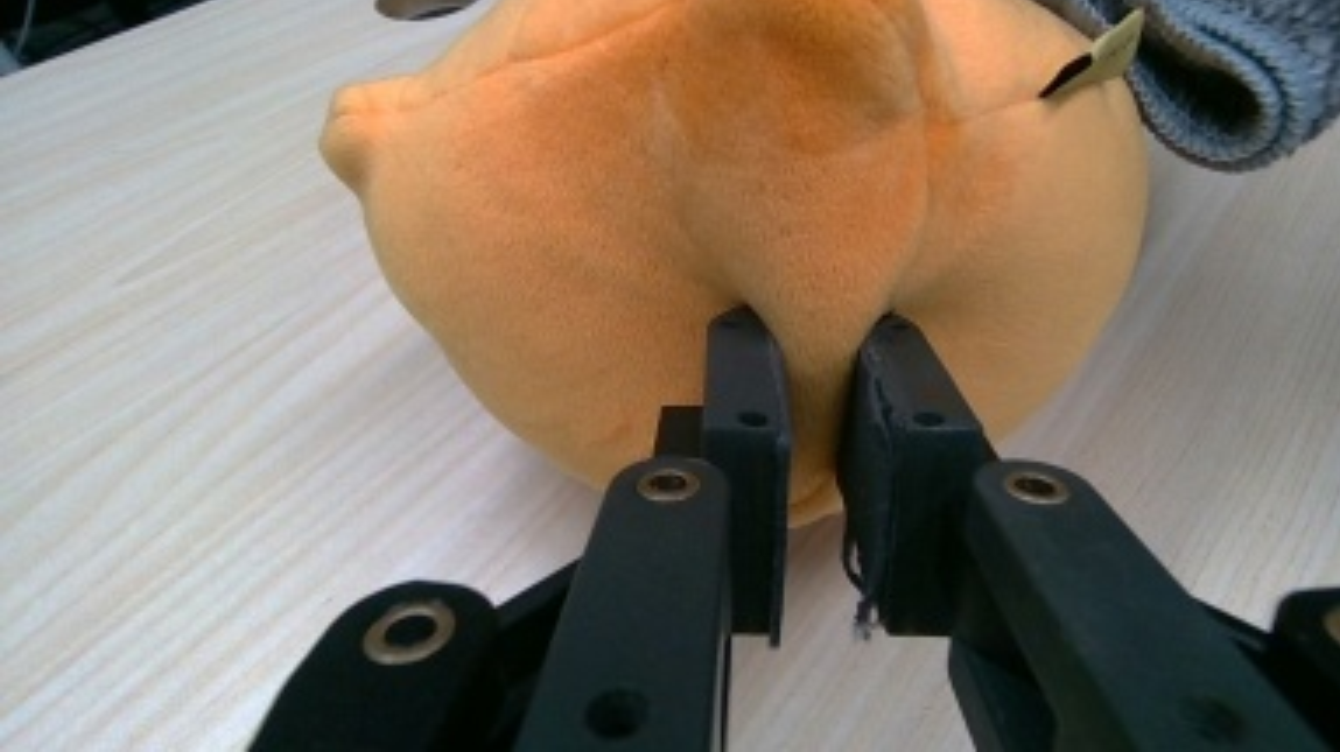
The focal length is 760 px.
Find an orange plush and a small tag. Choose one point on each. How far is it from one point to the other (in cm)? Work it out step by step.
Orange plush: pixel (732, 120), depth ≈ 8.2 cm
Small tag: pixel (1103, 61), depth ≈ 9.3 cm
Gap in the image plane ≈ 4.7 cm
Depth gap = 9.3 − 8.2 = 1.1 cm
Total distance = √(gap in the image plane² + depth gap²) = √(4.7² + 1.1²) = 4.8 cm
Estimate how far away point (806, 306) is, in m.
0.090
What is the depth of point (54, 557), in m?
0.167
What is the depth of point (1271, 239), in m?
0.223
